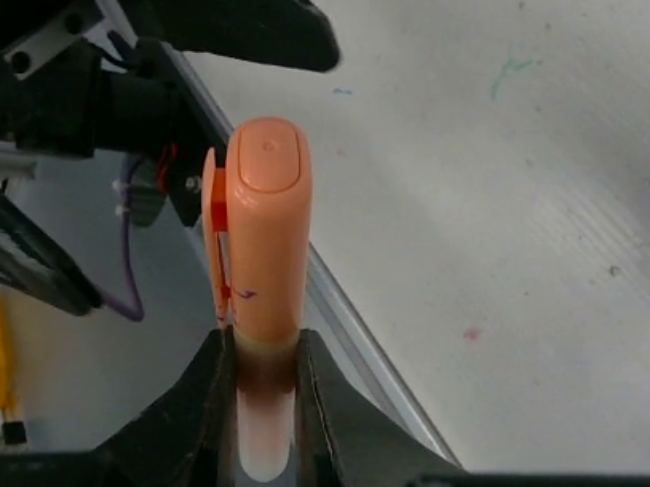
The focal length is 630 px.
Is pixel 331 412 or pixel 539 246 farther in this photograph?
pixel 539 246

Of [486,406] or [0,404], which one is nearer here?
[486,406]

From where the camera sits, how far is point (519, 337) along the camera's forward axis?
0.283m

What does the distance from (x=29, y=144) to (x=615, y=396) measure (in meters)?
0.371

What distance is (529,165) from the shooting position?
28.1 centimetres

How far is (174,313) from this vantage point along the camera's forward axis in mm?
496

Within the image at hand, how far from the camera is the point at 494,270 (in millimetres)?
292

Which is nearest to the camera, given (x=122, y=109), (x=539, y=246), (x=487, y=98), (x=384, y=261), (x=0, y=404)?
(x=539, y=246)

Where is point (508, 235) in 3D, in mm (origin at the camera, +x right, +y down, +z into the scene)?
(81, -4, 288)

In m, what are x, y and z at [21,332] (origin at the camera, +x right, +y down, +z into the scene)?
(-0.388, 0.115, 0.779)

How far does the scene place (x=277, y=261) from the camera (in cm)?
10.6

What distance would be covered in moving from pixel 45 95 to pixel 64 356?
1.187 feet

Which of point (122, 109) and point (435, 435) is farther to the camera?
point (122, 109)

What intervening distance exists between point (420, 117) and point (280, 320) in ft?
0.747

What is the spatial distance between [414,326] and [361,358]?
39 millimetres

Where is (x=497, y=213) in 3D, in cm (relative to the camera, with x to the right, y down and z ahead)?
(7.8, -1.4, 29.2)

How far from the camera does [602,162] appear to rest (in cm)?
25.7

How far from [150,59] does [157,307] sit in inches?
8.42

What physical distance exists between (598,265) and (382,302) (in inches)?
4.57

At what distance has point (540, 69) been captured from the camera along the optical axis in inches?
10.91

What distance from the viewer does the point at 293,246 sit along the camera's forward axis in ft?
0.345

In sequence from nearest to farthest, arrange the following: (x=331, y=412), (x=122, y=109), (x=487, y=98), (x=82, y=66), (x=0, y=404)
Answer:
(x=331, y=412) < (x=487, y=98) < (x=82, y=66) < (x=122, y=109) < (x=0, y=404)

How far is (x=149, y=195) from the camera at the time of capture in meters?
0.531
